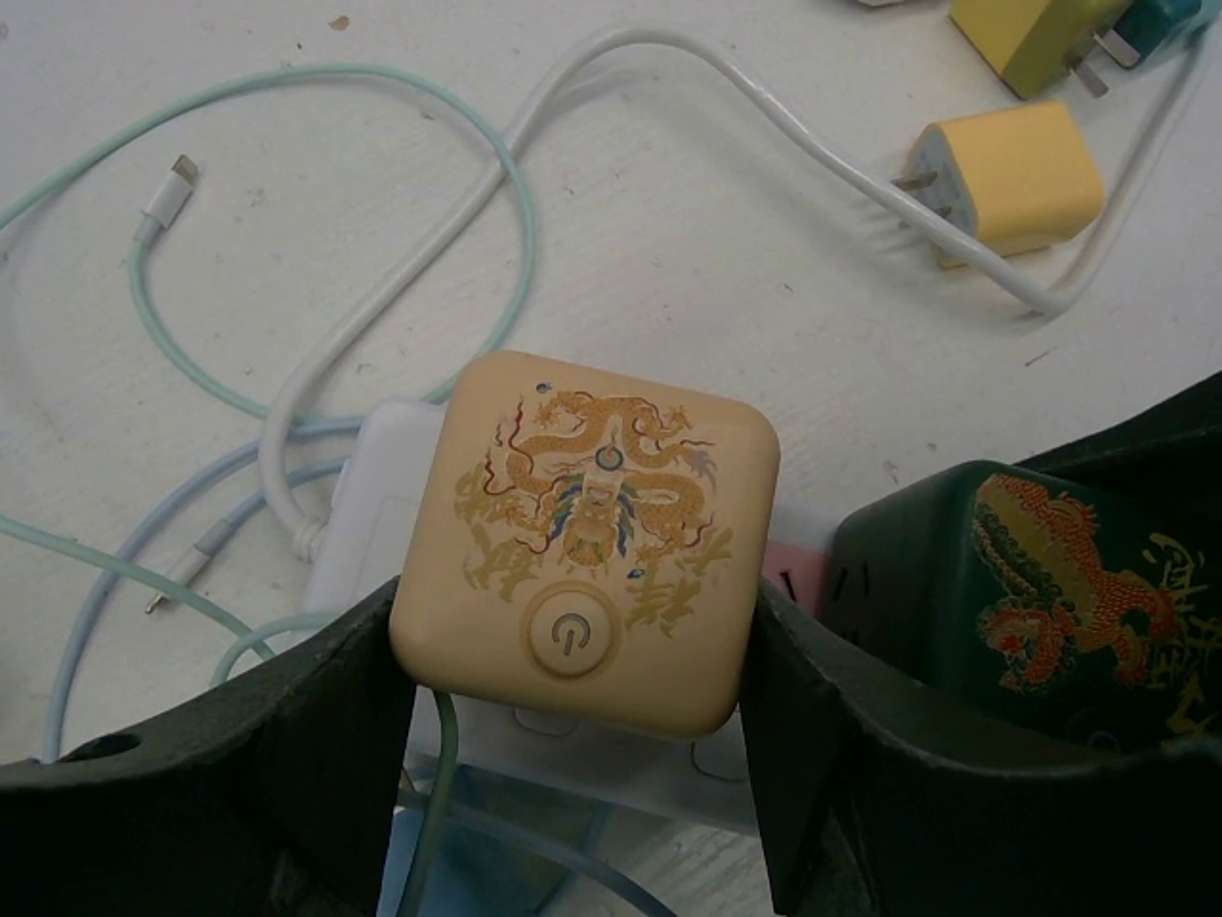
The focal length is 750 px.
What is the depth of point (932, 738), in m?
0.072
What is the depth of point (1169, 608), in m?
0.121
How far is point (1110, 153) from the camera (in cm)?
25.4
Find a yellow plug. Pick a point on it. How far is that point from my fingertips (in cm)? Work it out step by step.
Where the fingertips would meet: pixel (582, 588), depth ≈ 14.8 cm
Yellow plug: pixel (1012, 176), depth ≈ 21.6 cm
Ahead = object depth - fingertip depth = 21.6 - 14.8 = 6.8 cm
Right of the fingertips ≈ 12.3 cm
Down from the fingertips ≈ -10.9 cm
Straight-line distance = sqrt(ahead^2 + right^2 + down^2) = sqrt(6.8^2 + 12.3^2 + (-10.9)^2) = 17.8 cm
